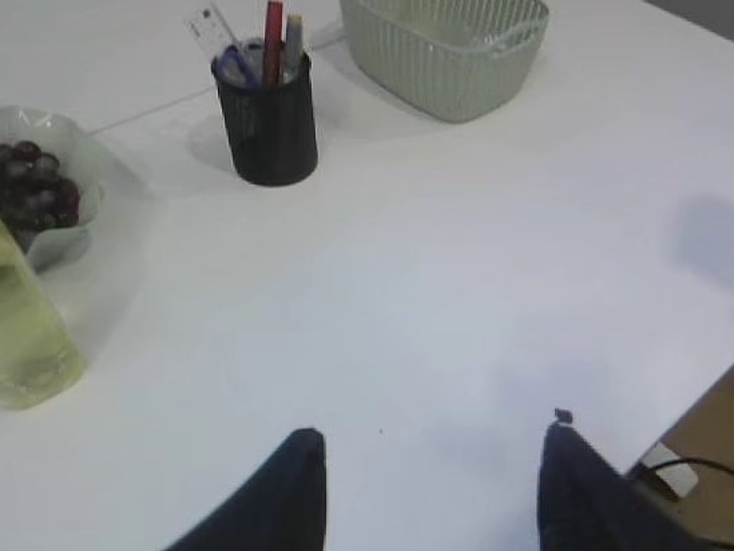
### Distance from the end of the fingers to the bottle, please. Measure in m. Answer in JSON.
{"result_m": 0.40}

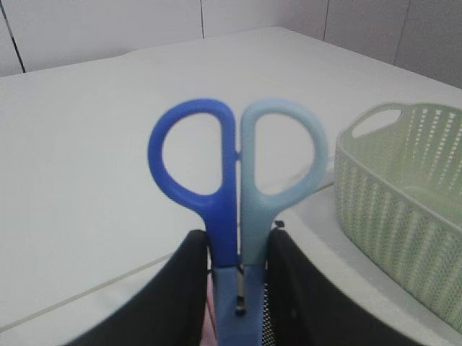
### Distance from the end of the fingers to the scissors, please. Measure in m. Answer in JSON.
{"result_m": 0.02}

